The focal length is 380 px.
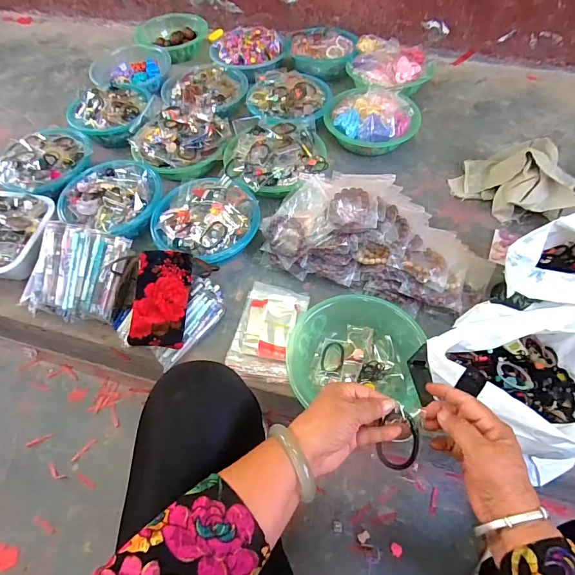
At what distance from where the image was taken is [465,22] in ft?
3.874

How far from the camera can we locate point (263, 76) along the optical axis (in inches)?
42.11

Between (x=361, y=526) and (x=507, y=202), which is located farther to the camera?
(x=507, y=202)

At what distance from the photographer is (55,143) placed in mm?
935

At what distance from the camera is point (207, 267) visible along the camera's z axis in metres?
0.757

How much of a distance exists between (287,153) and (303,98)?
0.636 ft

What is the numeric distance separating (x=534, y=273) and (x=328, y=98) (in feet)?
2.202

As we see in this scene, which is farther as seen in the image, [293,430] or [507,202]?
[507,202]

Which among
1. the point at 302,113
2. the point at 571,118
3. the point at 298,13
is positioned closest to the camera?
the point at 302,113

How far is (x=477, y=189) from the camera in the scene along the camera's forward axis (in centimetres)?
90.7

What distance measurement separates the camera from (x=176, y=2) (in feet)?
4.388

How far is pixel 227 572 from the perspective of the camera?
0.300m

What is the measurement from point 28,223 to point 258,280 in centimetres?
50.6

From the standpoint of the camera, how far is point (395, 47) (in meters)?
1.113

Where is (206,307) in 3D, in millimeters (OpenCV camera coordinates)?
(-152, 38, 722)

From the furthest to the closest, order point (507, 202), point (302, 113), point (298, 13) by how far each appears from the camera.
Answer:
point (298, 13)
point (302, 113)
point (507, 202)

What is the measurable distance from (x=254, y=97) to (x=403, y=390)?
821 millimetres

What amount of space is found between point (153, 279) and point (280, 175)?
0.372m

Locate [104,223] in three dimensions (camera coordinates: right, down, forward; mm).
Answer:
(-380, -133, 796)

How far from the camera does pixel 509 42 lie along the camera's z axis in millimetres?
1191

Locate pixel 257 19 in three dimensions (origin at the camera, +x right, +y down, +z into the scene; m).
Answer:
(-0.103, -0.916, 1.314)

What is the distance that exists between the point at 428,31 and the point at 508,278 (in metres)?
0.959

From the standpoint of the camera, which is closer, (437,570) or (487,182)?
(437,570)
